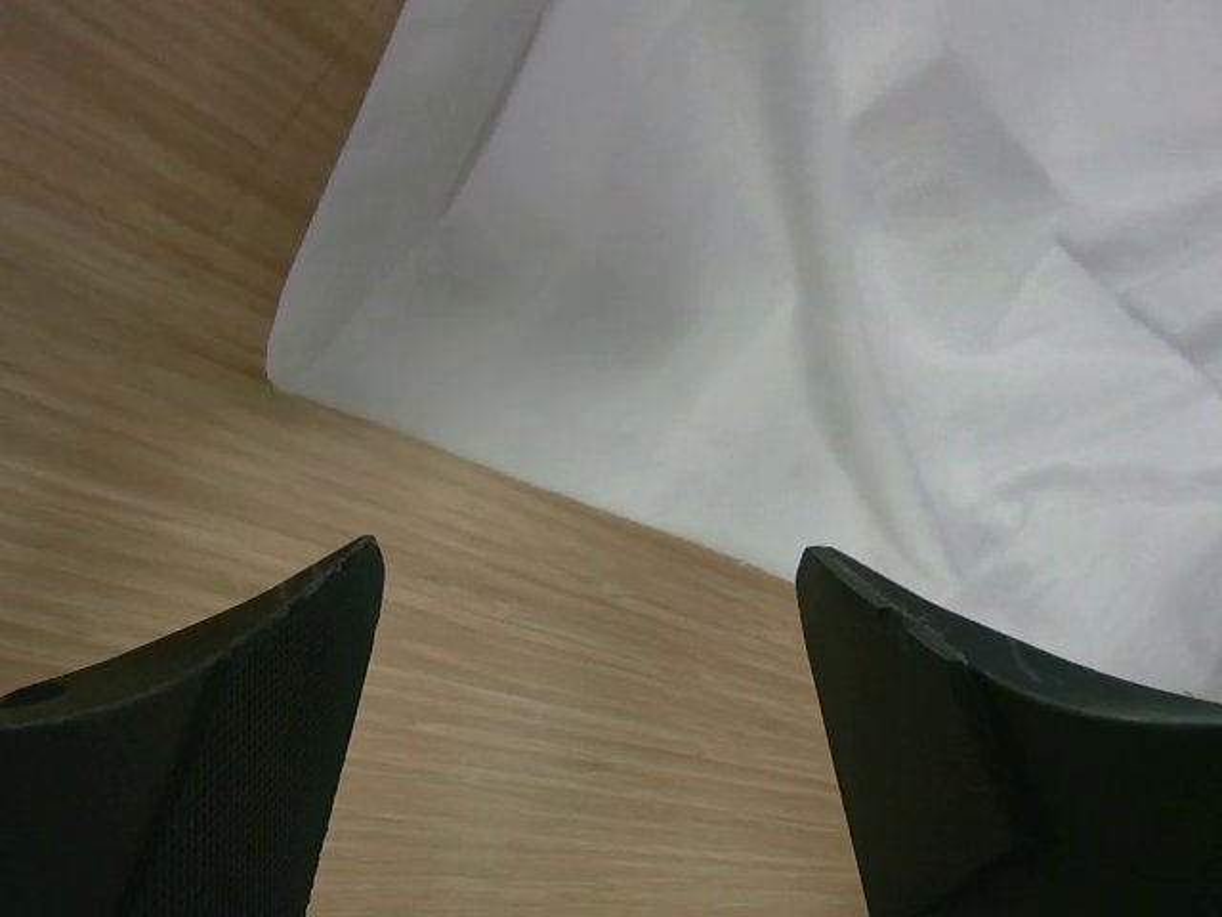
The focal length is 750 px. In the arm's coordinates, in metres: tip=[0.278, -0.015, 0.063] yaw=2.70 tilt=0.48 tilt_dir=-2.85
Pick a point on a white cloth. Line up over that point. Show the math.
White cloth: at (770, 277)
Going straight down, the gripper lands at: (525, 434)
Error right in the picture ≈ 0.065 m
Error up in the picture ≈ 0.033 m
Picture right, in the arm's axes = (cos(yaw), sin(yaw)) = (cos(2.70), sin(2.70)) = (-0.904, 0.427)
Picture up, in the arm's axes = (-sin(yaw), cos(yaw)) = (-0.427, -0.904)
Move = error right * picture right + error up * picture up = 0.065 * (-0.904, 0.427) + 0.033 * (-0.427, -0.904) = (-0.073, -0.002) m
New position = tip + move = (0.278, -0.015) + (-0.073, -0.002) = (0.205, -0.017) m
Length of the move = sqrt((-0.073)^2 + (-0.002)^2) = 0.073 m
Lined up to begin with (within 0.02 m)? 0.073 >= 0.02, so no
